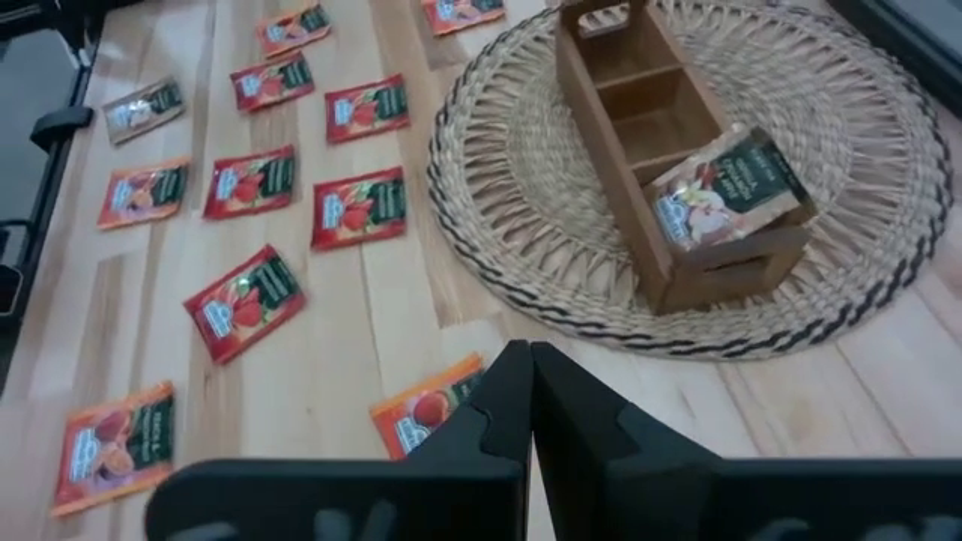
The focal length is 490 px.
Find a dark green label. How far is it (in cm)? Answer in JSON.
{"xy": [152, 423], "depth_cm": 32.0}
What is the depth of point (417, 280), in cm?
34.9
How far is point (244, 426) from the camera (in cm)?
31.4
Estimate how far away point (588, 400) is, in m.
0.076
